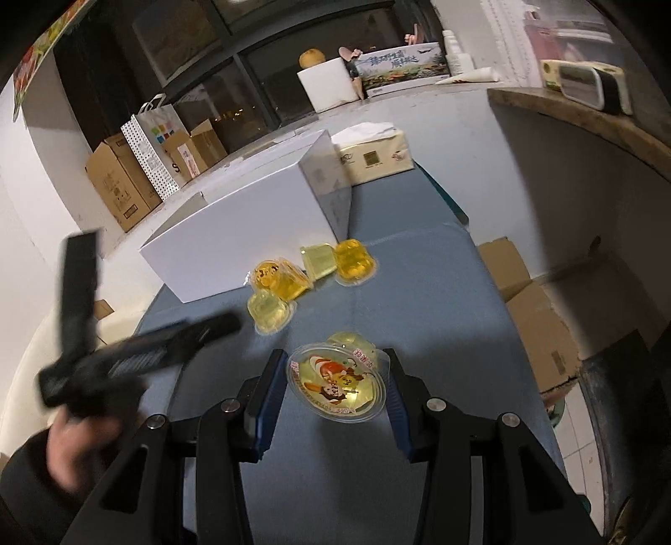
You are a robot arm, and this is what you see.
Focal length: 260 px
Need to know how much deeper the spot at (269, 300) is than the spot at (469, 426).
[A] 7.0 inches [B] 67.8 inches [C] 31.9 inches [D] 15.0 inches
A

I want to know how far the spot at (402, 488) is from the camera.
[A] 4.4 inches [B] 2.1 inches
A

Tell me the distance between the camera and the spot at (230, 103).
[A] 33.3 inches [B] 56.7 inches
A

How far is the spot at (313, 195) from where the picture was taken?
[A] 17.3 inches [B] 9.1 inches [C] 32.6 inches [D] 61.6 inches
B

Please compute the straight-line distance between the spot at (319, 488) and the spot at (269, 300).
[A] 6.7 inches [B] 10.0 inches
A

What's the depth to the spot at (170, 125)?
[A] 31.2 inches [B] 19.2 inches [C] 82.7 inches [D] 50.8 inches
A

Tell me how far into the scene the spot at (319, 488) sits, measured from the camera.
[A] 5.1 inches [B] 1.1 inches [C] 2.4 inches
A

